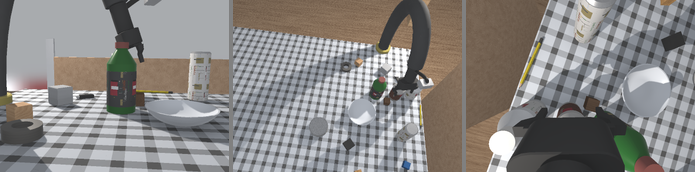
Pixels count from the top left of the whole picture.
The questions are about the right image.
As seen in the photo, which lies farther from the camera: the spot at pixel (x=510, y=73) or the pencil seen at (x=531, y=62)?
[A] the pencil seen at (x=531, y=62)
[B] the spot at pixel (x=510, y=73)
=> [B] the spot at pixel (x=510, y=73)
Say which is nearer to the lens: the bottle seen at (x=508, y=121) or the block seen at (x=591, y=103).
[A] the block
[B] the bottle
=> [B] the bottle
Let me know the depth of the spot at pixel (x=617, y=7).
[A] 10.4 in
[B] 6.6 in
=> [A] 10.4 in
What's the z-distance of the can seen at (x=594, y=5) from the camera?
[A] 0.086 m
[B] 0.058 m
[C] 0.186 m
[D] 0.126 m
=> [D] 0.126 m
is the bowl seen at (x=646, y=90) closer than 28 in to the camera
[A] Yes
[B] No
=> [A] Yes
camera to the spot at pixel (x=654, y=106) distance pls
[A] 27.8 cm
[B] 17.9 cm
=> [A] 27.8 cm
